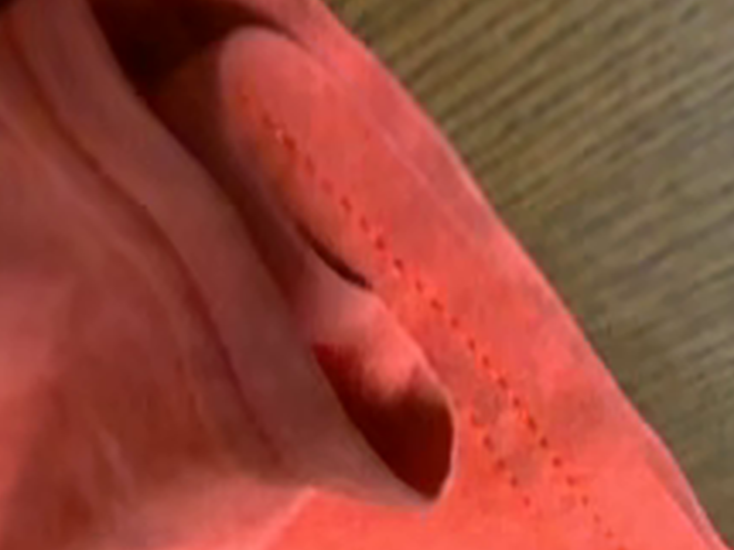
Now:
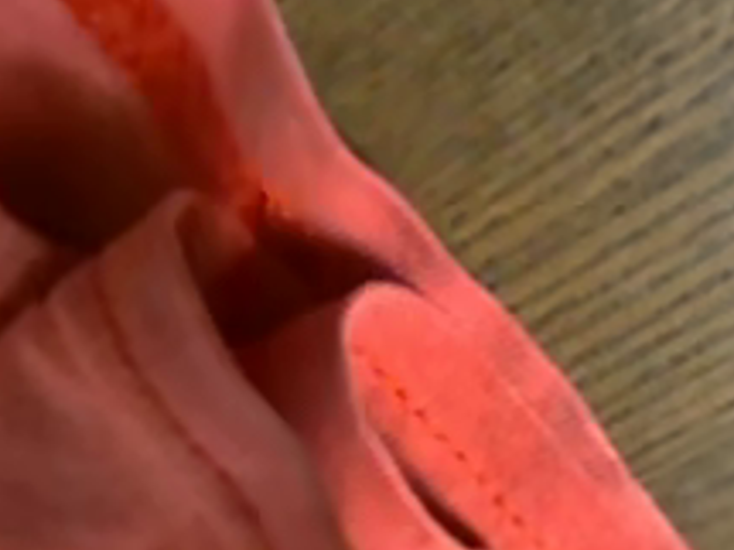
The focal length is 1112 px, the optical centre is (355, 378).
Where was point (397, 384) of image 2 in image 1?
[283, 129]
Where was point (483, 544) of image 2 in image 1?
[367, 284]
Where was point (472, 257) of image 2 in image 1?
[350, 10]
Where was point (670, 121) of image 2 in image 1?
out of view
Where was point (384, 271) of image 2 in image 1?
[265, 19]
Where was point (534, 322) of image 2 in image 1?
[407, 74]
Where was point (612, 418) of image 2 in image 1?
[483, 168]
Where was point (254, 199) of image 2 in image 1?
out of view
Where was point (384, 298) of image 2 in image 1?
[266, 46]
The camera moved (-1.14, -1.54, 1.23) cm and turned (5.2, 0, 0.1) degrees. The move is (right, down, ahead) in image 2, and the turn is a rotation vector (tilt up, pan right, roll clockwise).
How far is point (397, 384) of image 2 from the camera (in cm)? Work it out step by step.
Match in image 1: (283, 129)
Lens distortion: small
With the camera's turn undone = (283, 129) rotated by (-5.2, 0, -0.1) degrees = (284, 233)
Disparity in y = 233 - 384 = -151 px
Pixels from centre = 233 - 378 = -145 px
Depth = (focal length * move down - pixels from centre * move ahead) / disparity = (1112 * (-1.54) - (-145) * 1.23) / (-151) = (-1712.48 - (-178.35)) / (-151) = -1534.13 / (-151) = 10.2 cm
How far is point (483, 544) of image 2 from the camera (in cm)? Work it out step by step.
Match in image 1: (367, 284)
Lens distortion: small
With the camera's turn undone = (367, 284) rotated by (-5.2, 0, -0.1) degrees = (367, 385)
Disparity in y = 385 - 544 = -159 px
Pixels from centre = 385 - 378 = 7 px
Depth = (focal length * move down - pixels from centre * move ahead) / disparity = (1112 * (-1.54) - 7 * 1.23) / (-159) = (-1712.48 - 8.61) / (-159) = -1721.09 / (-159) = 10.8 cm
